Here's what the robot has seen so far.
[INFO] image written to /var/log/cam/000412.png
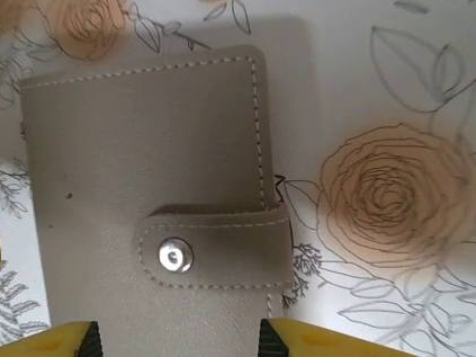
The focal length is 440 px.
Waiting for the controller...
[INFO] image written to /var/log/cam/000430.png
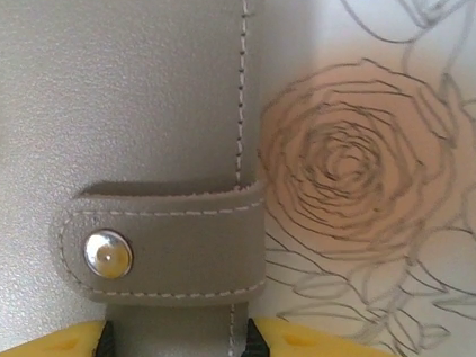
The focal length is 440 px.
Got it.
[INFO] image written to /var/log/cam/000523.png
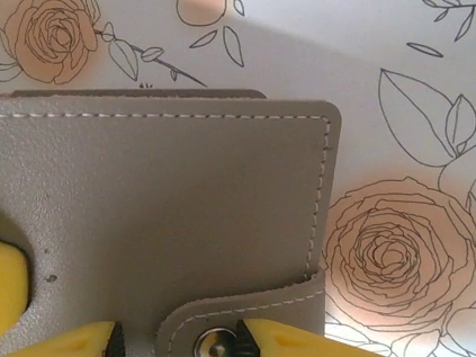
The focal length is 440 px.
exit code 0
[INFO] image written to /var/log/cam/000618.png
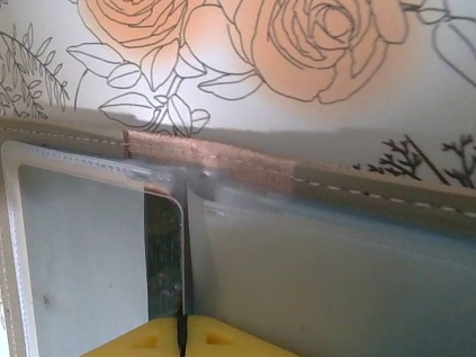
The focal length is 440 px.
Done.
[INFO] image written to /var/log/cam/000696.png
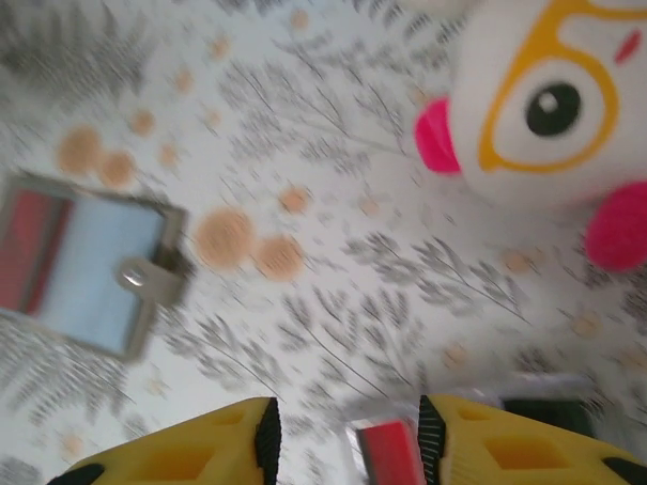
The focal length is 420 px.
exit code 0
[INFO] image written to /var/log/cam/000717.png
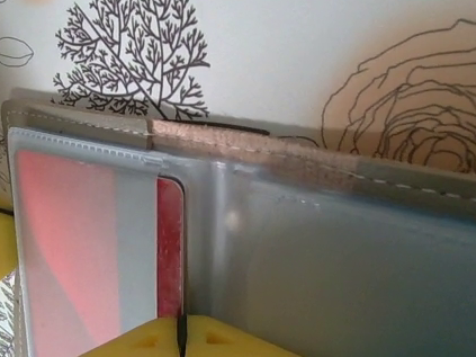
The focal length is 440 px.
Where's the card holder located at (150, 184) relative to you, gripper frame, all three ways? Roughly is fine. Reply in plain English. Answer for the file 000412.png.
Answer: 1 centimetre left, 2 centimetres up and 4 centimetres forward from the fingertips.
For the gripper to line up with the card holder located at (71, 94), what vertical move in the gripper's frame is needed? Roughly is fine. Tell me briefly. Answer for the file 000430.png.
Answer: Jog 5 centimetres up.
